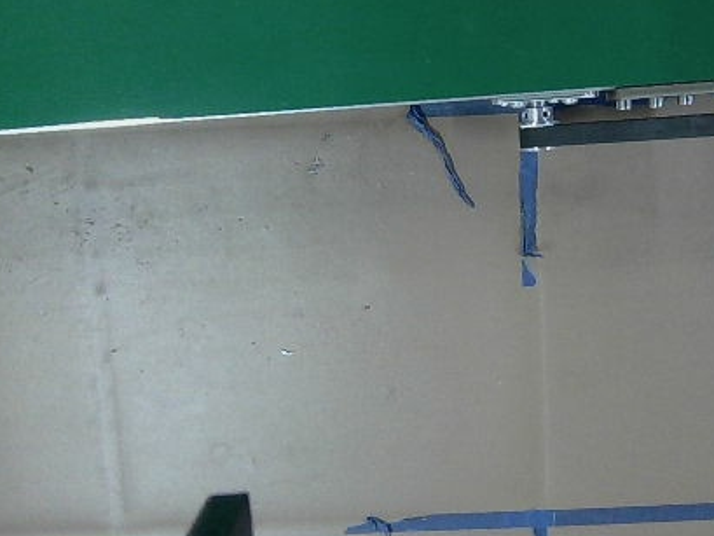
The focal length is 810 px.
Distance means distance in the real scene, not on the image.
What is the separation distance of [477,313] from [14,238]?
10.42 inches

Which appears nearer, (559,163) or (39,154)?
(559,163)

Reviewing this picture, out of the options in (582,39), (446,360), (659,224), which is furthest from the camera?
(446,360)

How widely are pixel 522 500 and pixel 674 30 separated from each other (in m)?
0.28

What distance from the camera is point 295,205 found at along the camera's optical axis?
45.7 centimetres

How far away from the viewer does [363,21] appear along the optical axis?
366 millimetres

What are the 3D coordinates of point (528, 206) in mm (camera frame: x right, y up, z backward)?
(94, 34, -442)

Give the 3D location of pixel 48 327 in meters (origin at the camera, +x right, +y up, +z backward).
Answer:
(-0.176, -0.033, -0.487)

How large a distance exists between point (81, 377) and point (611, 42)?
347 mm

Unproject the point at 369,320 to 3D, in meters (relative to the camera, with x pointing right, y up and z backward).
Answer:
(0.007, -0.030, -0.464)

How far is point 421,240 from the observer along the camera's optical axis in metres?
0.45

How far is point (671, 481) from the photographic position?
18.15 inches

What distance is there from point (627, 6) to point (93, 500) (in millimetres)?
405

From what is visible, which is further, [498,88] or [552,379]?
[552,379]

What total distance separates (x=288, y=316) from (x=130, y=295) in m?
0.09

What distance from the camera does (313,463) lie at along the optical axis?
484mm

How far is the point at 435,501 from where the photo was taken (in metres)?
0.48

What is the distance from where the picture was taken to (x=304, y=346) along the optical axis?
472 mm

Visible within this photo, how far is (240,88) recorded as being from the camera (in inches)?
14.81

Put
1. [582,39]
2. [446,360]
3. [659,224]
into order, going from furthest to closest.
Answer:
[446,360], [659,224], [582,39]

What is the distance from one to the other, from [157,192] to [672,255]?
28.9cm

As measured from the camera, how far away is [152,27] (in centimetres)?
37.7

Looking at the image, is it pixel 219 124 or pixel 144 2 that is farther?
pixel 219 124
